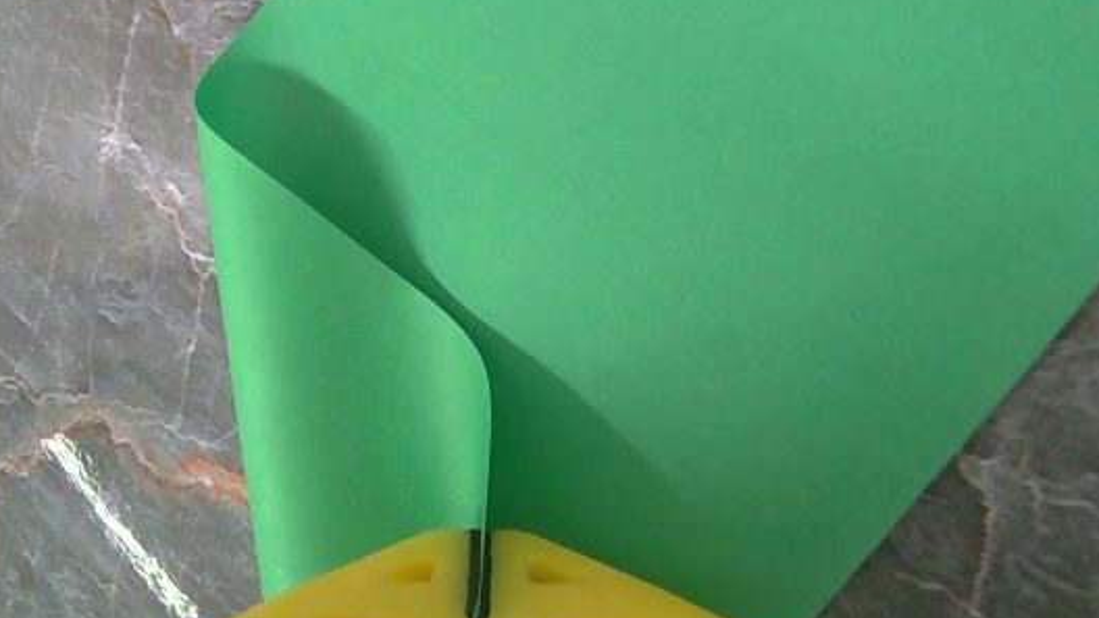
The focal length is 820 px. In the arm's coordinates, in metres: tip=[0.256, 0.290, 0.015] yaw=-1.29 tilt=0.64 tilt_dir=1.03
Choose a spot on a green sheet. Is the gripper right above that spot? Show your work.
Green sheet: pixel (710, 100)
Going straight down, the gripper lands at: (499, 566)
Error right in the image ~ 0.025 m
Error up in the image ~ 0.052 m
Image right, in the arm's axes = (cos(yaw), sin(yaw)) = (cos(-1.29), sin(-1.29)) = (0.277, -0.961)
Image up, in the arm's axes = (-sin(yaw), cos(yaw)) = (0.961, 0.277)
Move = error right * image right + error up * image up = 0.025 * (0.277, -0.961) + 0.052 * (0.961, 0.277) = (0.057, -0.010) m
Goal = tip + move = (0.256, 0.290) + (0.057, -0.010) = (0.313, 0.280) m
Distance to move = sqrt(0.057**2 + (-0.010)**2) = 0.058 m
Lined up (within 0.02 m)? 0.058 >= 0.02, so no
